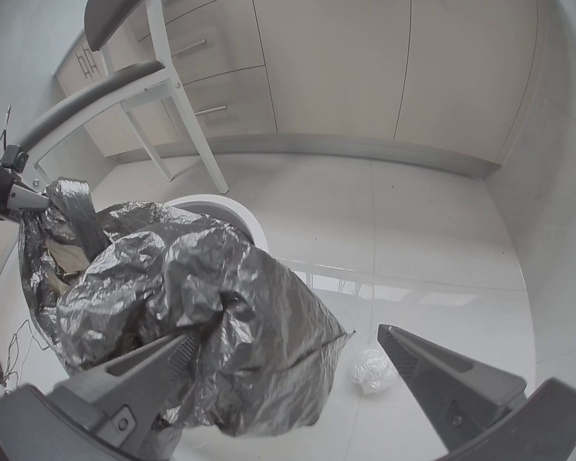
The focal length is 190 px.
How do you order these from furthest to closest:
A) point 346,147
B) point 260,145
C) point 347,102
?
point 260,145 → point 346,147 → point 347,102

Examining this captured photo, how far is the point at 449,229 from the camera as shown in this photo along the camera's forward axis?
43.0cm

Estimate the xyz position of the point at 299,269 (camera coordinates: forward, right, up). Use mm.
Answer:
(429, 26, -88)

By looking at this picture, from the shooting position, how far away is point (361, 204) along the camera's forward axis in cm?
52.1

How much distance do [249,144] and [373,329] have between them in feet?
2.486

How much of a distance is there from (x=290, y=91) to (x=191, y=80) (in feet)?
1.129

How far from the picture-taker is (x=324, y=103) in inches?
19.45

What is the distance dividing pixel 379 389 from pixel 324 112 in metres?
0.672

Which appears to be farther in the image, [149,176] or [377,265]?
[149,176]

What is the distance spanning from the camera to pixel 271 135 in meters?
0.675

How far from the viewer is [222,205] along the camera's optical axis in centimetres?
21.9

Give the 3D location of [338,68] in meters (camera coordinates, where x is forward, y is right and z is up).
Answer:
(0.403, 0.135, 0.425)

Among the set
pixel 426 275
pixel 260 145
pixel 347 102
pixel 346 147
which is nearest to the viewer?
pixel 426 275

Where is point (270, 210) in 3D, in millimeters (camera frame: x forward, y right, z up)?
(548, -51, 57)

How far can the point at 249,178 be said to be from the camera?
25.95 inches

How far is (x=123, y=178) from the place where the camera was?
0.868 m

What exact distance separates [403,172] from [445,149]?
0.162 metres

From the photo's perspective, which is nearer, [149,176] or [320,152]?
[320,152]

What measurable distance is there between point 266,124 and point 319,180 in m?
0.262

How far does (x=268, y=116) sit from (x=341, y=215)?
15.74 inches

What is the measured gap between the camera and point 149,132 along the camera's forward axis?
706 millimetres

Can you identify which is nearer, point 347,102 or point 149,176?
point 347,102

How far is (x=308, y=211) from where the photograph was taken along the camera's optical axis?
529 mm
